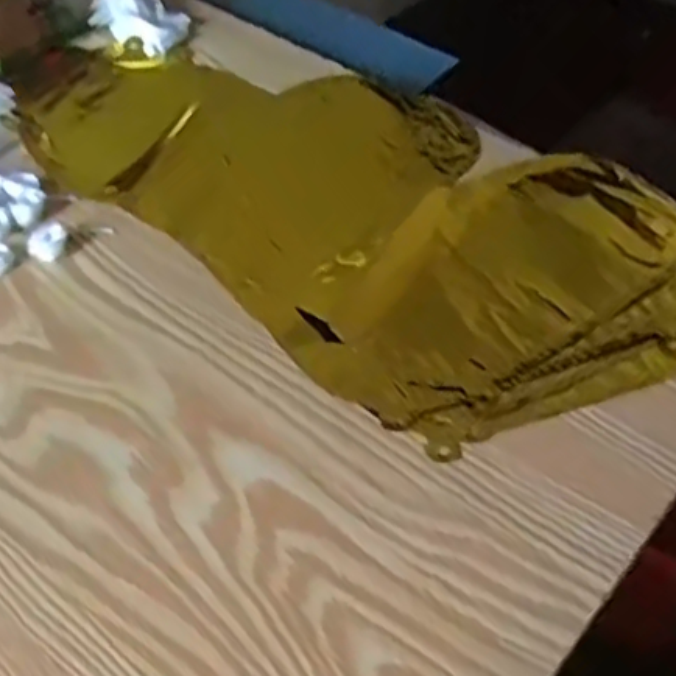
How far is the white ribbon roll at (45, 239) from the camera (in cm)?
50.3
